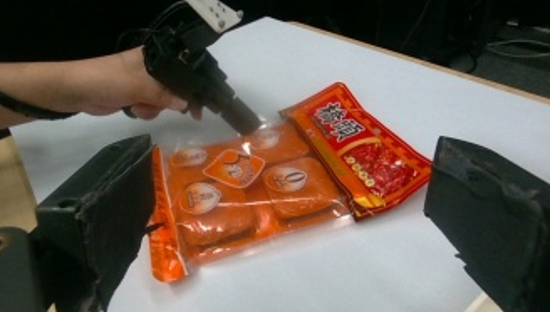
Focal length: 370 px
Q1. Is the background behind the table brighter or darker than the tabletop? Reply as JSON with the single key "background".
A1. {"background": "darker"}

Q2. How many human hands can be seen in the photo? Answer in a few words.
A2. One hand

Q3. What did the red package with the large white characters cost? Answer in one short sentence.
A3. The photo doesn't show what the red package cost, so I can't tell.

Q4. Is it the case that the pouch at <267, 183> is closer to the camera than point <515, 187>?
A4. no

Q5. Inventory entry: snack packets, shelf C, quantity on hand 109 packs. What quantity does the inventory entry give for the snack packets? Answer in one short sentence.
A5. The entry lists 109 packs on hand.

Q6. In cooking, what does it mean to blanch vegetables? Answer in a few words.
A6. Boil briefly, then cool quickly

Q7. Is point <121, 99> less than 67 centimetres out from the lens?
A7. yes

